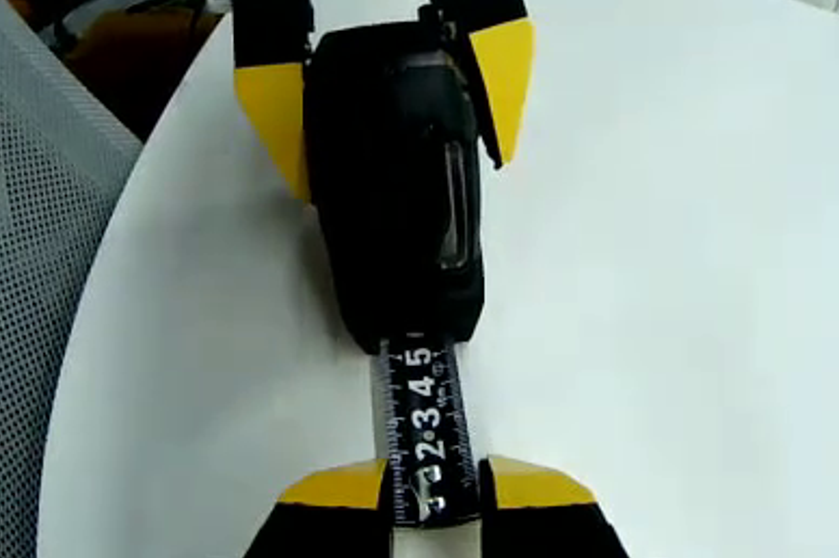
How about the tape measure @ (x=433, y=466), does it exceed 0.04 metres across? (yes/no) no
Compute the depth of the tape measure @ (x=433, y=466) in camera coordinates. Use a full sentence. In this image, the depth of the tape measure @ (x=433, y=466) is roughly 4.5 inches.
